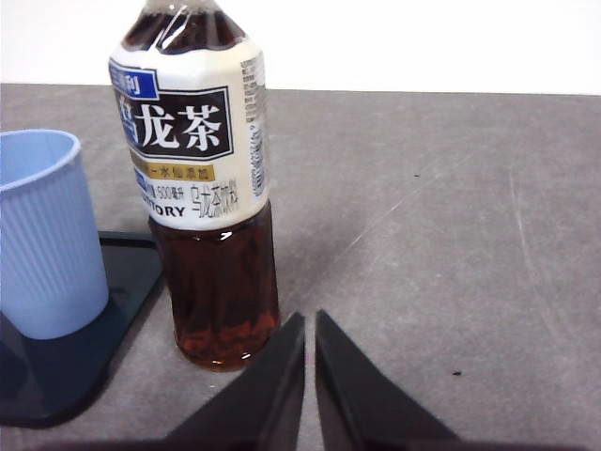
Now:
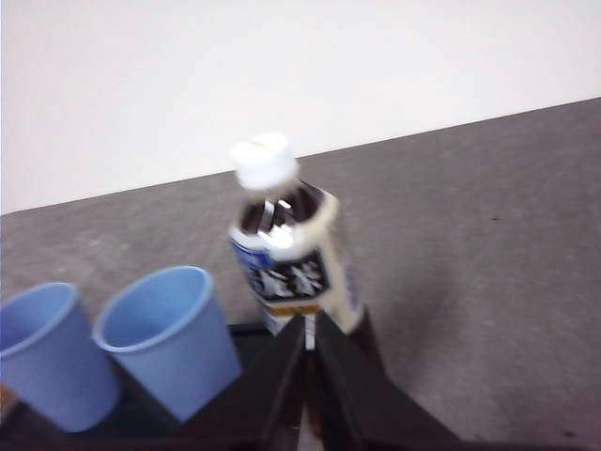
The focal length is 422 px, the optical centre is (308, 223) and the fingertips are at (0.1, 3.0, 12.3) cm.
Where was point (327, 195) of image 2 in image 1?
[250, 38]
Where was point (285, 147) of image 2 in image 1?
out of view
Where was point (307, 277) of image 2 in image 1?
[204, 125]
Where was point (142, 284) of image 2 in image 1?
out of view
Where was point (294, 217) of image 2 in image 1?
[201, 40]
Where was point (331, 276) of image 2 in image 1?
[236, 134]
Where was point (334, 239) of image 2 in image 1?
[249, 87]
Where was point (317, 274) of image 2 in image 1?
[219, 125]
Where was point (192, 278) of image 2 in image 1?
[58, 142]
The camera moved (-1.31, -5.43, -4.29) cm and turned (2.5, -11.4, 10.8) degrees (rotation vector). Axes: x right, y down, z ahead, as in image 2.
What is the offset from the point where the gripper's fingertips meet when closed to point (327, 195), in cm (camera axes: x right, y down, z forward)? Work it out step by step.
In image 1: (250, 38)
Lens distortion: small
Without the rotation = (250, 38) rotated by (-2.5, 11.4, -10.8) degrees = (303, 68)
Parallax in y = 68 − 195 = -127 px
Pixels from centre = 68 − 223 = -155 px
Depth = (focal length × move down − pixels from centre × move ahead) / parallax = (422 × (-5.43) − (-155) × (-4.29)) / (-127) = (-2291.46 − 664.95) / (-127) = -2956.41 / (-127) = 23.3 cm
Right of the camera = (x − centre x) × depth / focal length = (327 − 308) × 23.3 / 422 = 1.0 cm
Down from the camera = (y − centre y) × depth / focal length = (195 − 223) × 23.3 / 422 = -1.5 cm
Offset = (right, down, depth) − fingertips = (1.0, -1.5, 23.3) − (0.1, 3.0, 12.3) = (0.9, -4.5, 11.0) cm
If I closed now, would that point be between the fingertips? no
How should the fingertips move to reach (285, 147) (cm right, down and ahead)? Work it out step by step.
In image 1: out of view, so can't triangulate
Estimated depth ≈ 21.5 cm
Right of the camera = (x − centre x) × depth / focal length = (285 − 308) × 21.5 / 422 = -1.2 cm
Down from the camera = (y − centre y) × depth / focal length = (147 − 223) × 21.5 / 422 = -3.9 cm
Offset = (right, down, depth) − fingertips = (-1.2, -3.9, 21.5) − (0.1, 3.0, 12.3) = (-1.3, -6.9, 9.2) cm
If I closed now, would that point be between the fingertips? no
